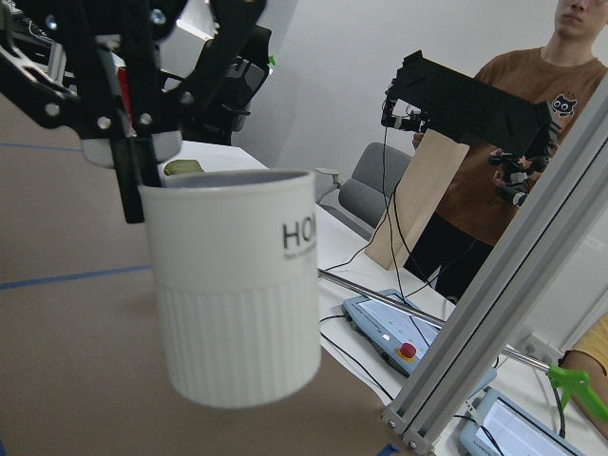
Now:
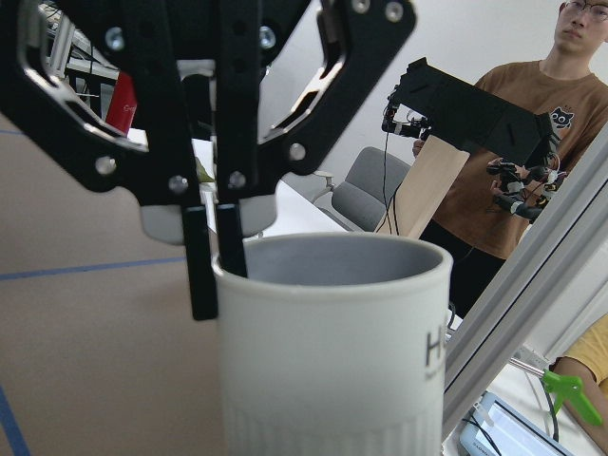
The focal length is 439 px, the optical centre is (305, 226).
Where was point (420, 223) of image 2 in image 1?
[422, 217]
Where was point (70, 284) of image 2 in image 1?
[58, 293]
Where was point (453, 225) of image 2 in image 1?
[457, 219]
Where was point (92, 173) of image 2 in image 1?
moved
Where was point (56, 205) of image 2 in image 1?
[48, 215]
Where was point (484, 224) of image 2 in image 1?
[490, 217]
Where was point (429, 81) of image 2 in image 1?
[425, 74]
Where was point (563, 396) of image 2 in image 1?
[570, 391]
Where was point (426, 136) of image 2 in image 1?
[424, 129]
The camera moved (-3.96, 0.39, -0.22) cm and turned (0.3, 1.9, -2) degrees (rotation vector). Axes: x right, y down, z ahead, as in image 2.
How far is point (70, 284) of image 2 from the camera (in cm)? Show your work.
In image 1: (58, 293)
Lens distortion: small
Corrected for the turn = (58, 293) rotated by (-0.3, -1.9, 2) degrees = (36, 288)
Shift in x = 36 − 70 = -34 px
Pixels from centre = 36 − 305 = -269 px
Depth = (focal length × move right − pixels from centre × move ahead) / shift = (439 × (-3.96) − (-269) × (-0.22)) / (-34) = (-1738.44 − 59.18) / (-34) = -1797.62 / (-34) = 52.9 cm
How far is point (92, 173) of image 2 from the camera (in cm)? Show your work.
In image 1: it moved, so can't triangulate
Depth ≈ 12.1 cm
